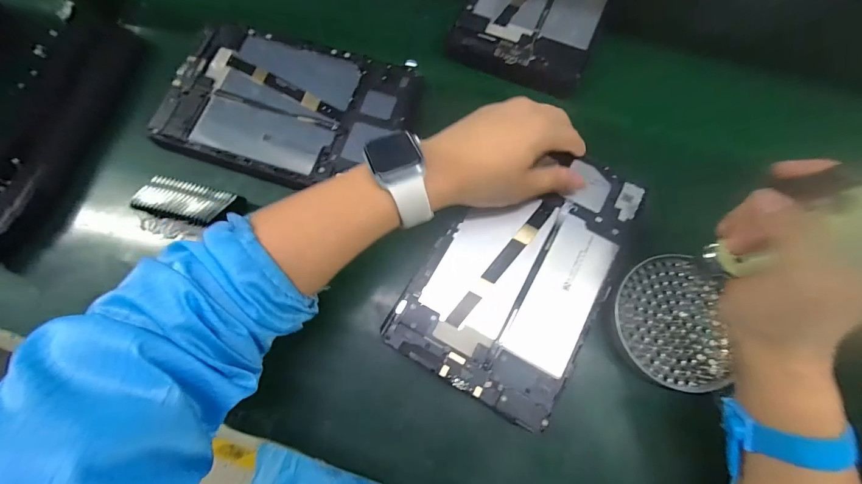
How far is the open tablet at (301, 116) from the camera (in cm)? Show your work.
Edges: (176, 70), (407, 127)
Physical size ≈ 24.1 cm
Size in the image = sqrt((407 - 176)^2 + (127 - 70)^2) = 238 px
Focal length ≈ 370 px
Distance from the camera = focal length * physical size / size in the image = 370 * 24.1 / 238 = 37.5 cm
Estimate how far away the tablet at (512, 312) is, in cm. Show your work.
Edges: (588, 162), (458, 390)
Physical size ≈ 23.4 cm
Size in the image = sqrt((588 - 458)^2 + (390 - 162)^2) = 262 px
Distance from the camera = focal length * physical size / size in the image = 370 * 23.4 / 262 = 33.0 cm
